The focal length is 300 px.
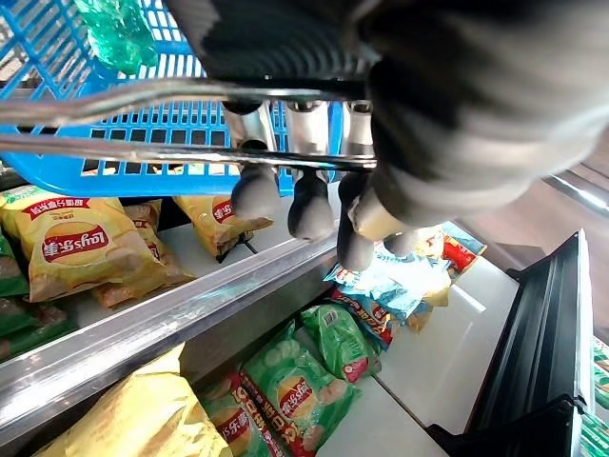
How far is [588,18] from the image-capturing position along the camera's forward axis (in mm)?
38

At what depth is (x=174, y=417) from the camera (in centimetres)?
24.2

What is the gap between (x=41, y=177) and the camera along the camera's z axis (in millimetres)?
212

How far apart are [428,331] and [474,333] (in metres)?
0.15

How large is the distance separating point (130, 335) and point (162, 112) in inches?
8.45

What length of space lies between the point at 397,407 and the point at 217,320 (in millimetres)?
432

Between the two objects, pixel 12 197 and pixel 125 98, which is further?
pixel 12 197

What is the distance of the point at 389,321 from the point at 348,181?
20.42 inches

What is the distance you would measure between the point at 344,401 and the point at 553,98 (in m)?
0.51

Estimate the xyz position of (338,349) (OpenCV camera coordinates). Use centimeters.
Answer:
(5.2, 19.5, 55.8)

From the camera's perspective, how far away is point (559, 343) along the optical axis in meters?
0.52

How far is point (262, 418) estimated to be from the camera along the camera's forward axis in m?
0.41

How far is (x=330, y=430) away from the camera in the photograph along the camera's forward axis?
0.45 meters

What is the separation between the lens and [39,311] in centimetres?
42.6

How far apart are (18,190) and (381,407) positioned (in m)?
0.68

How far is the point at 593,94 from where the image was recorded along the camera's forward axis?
43 millimetres

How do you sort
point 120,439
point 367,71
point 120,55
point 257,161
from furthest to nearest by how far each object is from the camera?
point 120,55
point 120,439
point 257,161
point 367,71

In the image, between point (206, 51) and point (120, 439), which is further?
point (120, 439)

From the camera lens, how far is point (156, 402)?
0.24 meters

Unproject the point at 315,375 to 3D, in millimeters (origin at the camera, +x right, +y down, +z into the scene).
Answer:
(8, 218, 499)

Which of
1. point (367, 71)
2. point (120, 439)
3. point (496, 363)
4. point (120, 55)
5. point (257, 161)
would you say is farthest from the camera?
point (496, 363)

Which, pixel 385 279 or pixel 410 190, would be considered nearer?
pixel 410 190

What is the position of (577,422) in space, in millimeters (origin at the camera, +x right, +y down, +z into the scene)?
(306, 202, 337)
